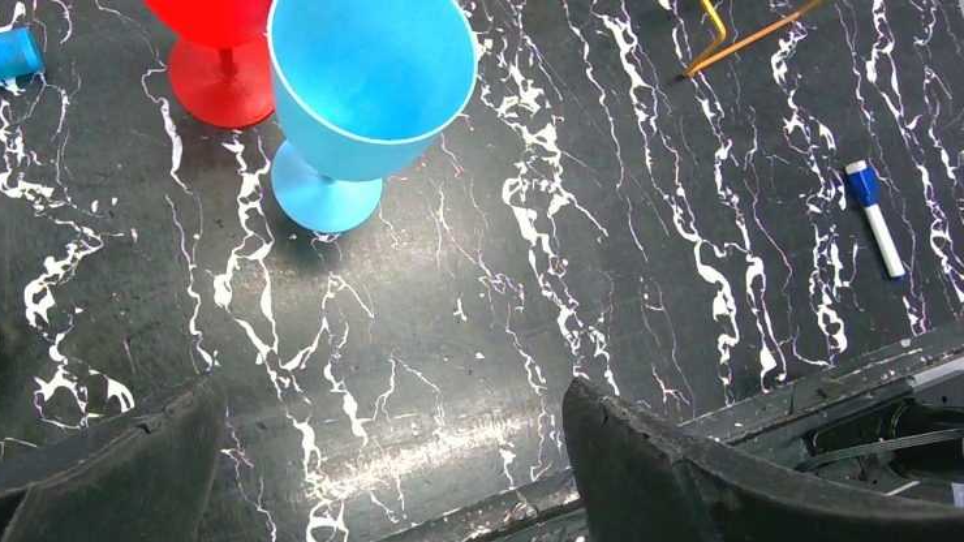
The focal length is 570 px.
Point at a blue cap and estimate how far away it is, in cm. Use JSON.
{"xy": [7, 57], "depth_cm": 32.6}
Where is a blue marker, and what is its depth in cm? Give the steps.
Location: (861, 176)
Opposite edges: (855, 163), (904, 278)
Size in pixels = √((904 − 855)² + (278 − 163)²) = 125 px
Real size ≈ 11.1 cm
Depth = focal length × real size ÷ size in pixels = 570 × 11.1 ÷ 125 = 50.6 cm
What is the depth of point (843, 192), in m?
0.494
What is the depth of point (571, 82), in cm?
43.6
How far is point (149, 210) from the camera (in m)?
0.353
